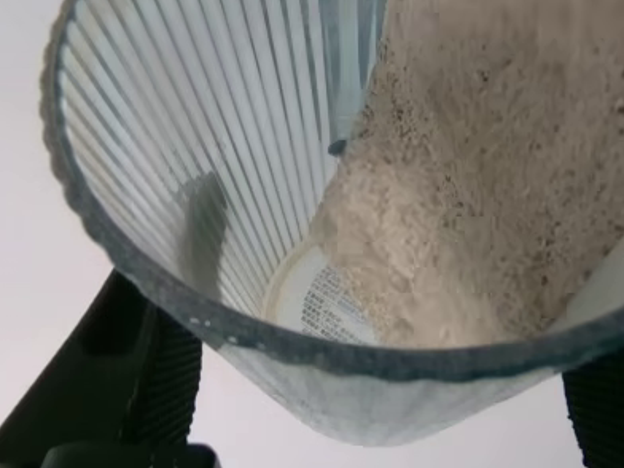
Question: Does pixel (2, 215) appear closer to the camera than pixel (592, 400) in this picture?
A. Yes
B. No
Answer: B. No

Question: Does pixel (10, 74) appear closer to the camera than pixel (105, 339) in this picture?
A. Yes
B. No
Answer: B. No

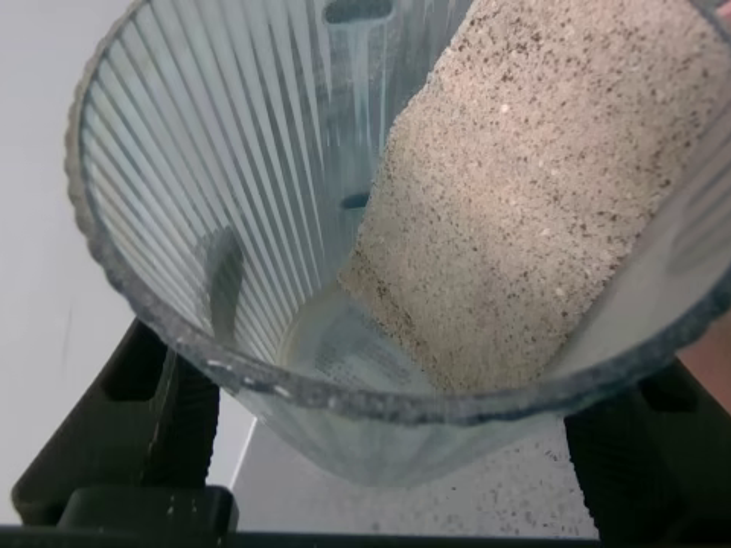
Question: Does pixel (491, 519) appear closer to the camera than pixel (718, 340) in this picture?
A. No
B. Yes
Answer: A. No

Question: Does pixel (482, 472) appear closer to the camera than pixel (640, 524) in this picture?
A. Yes
B. No
Answer: B. No

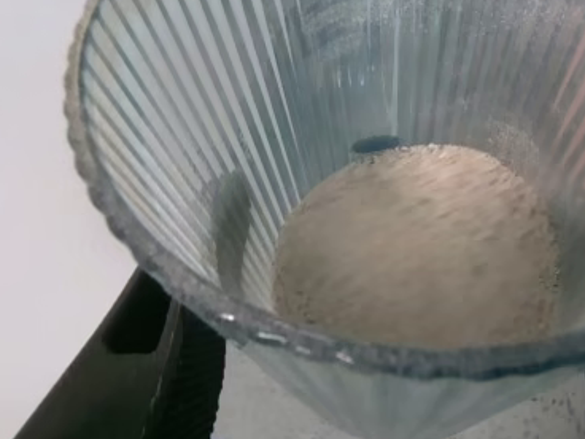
Question: Does pixel (115, 337) appear closer to the camera than pixel (296, 420) in this picture?
A. No
B. Yes
Answer: B. Yes

Question: Does pixel (134, 349) appear closer to the camera than pixel (105, 288) in this picture?
A. Yes
B. No
Answer: A. Yes

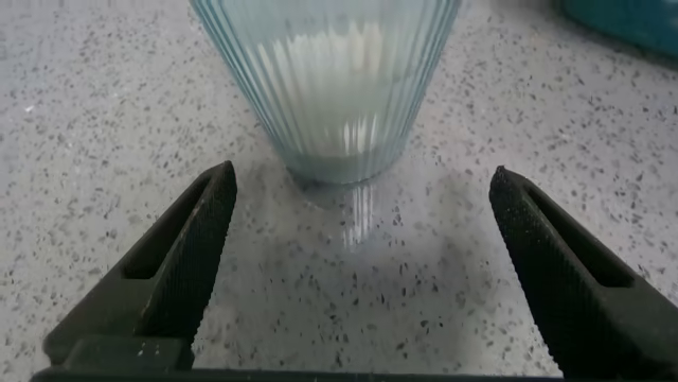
Question: Does pixel (42, 55) appear closer to the camera than pixel (306, 70) in this picture?
A. No
B. Yes
Answer: A. No

Question: Does pixel (585, 200) appear closer to the camera than pixel (105, 70) in this picture?
A. No
B. Yes
Answer: B. Yes

